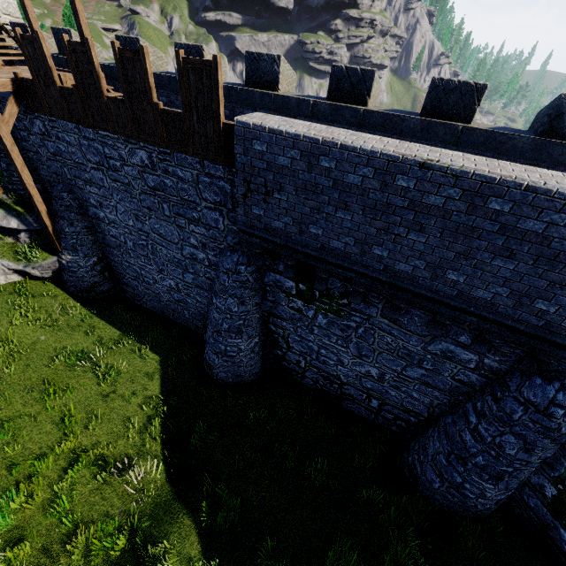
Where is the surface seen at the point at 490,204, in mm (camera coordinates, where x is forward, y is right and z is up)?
(4680, 3429, 1294)

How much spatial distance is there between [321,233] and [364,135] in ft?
7.03

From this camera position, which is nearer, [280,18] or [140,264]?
[140,264]

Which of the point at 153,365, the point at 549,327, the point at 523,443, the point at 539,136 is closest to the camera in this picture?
the point at 549,327

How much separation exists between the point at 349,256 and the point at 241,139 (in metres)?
3.51

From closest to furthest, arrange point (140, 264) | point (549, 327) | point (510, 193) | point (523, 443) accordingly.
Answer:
point (510, 193) → point (549, 327) → point (523, 443) → point (140, 264)

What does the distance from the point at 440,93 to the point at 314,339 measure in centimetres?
782

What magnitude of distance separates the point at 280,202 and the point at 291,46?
89.9m

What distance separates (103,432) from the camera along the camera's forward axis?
8727mm

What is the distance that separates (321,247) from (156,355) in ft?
27.9

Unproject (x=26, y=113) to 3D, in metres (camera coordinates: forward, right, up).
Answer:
(10.04, -9.11, 6.01)

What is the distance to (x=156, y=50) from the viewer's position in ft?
37.0

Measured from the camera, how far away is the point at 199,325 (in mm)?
12570

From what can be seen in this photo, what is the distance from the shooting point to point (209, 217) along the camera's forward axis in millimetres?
8633

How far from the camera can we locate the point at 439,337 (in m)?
7.10

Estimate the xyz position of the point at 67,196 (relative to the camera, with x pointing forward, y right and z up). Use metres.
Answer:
(11.33, -8.62, 3.45)

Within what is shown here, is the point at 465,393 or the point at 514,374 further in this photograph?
the point at 465,393

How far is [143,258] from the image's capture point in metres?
11.7

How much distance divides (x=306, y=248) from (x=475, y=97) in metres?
5.85

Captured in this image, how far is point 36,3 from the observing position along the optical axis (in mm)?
61375

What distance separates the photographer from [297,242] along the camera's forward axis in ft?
22.9

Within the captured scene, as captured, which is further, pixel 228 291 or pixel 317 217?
pixel 228 291

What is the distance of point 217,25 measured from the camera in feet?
236
